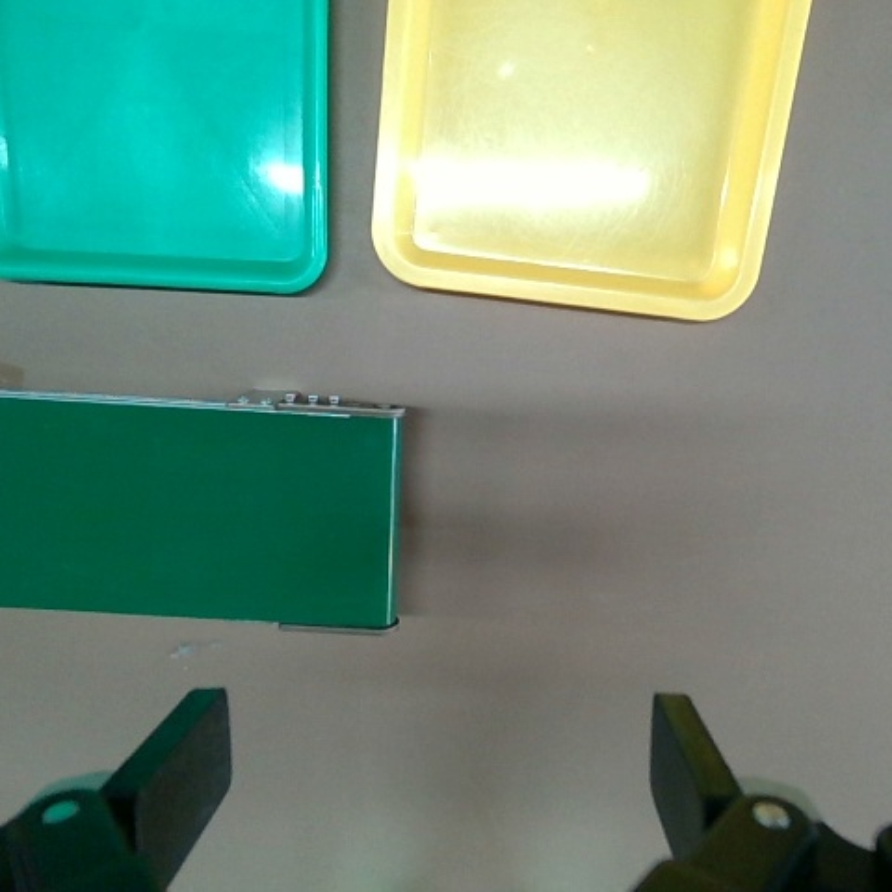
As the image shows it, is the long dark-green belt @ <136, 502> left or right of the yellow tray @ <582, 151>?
Left

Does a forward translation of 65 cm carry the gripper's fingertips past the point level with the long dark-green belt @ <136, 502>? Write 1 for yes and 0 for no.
1

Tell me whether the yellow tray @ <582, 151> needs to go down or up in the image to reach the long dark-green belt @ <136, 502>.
Down

